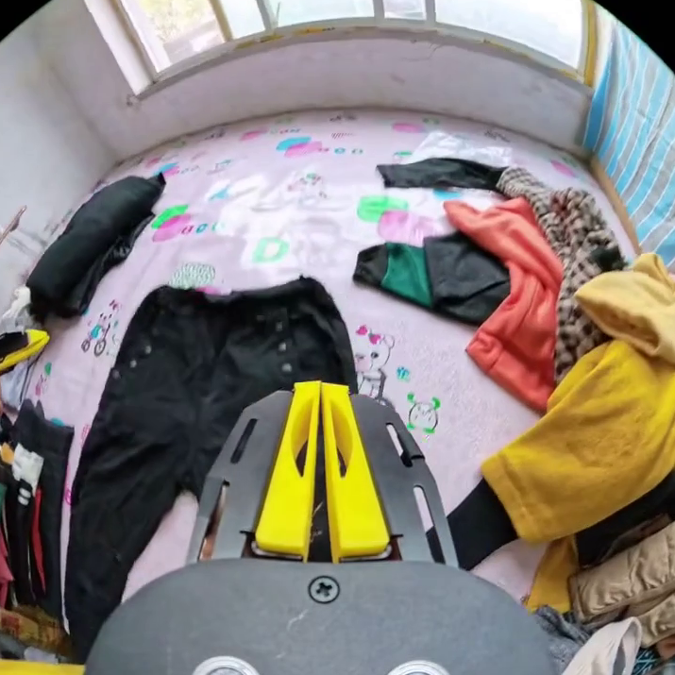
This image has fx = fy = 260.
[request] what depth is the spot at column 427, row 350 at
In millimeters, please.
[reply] That's 523 millimeters.
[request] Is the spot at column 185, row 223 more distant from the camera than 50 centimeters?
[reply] Yes
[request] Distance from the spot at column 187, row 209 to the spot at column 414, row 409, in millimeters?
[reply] It comes to 1055 millimeters.
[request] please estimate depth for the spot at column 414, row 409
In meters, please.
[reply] Roughly 0.467 meters from the viewpoint.
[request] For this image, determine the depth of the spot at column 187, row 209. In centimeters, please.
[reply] I'd estimate 88.7 centimeters.
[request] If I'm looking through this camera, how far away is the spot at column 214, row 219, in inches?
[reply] Estimated at 32.2 inches.
